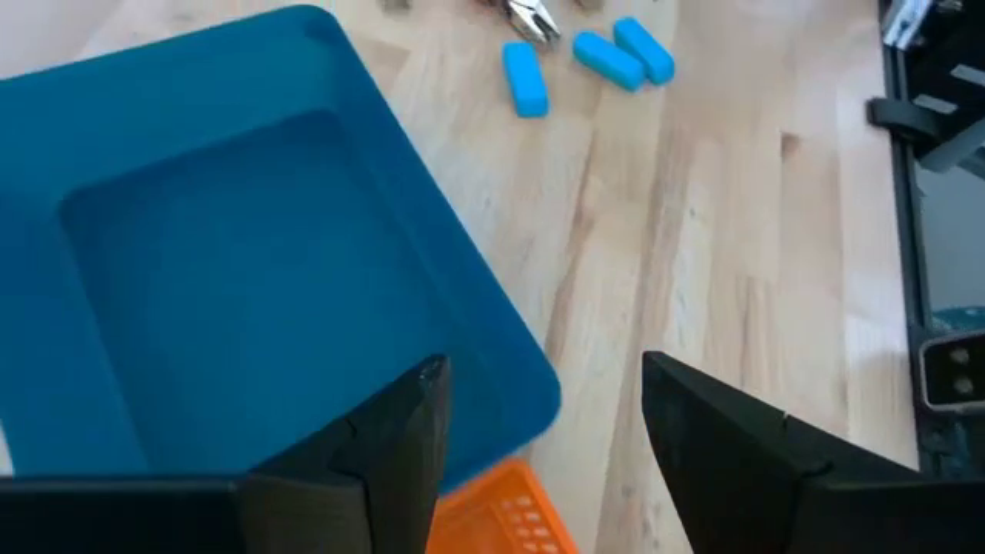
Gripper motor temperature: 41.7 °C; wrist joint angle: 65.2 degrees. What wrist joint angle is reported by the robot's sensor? The reported wrist joint angle is 65.2 degrees.
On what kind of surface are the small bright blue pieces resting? A light wooden tabletop
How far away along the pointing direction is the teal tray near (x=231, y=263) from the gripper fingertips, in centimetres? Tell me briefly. About 16.5cm along the axis.
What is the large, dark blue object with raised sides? It is an empty, shallow plastic tray.
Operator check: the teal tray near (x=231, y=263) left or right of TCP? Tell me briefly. Looks like left.
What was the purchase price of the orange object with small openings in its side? The purchase price of the orange object cannot be determined from the photo.
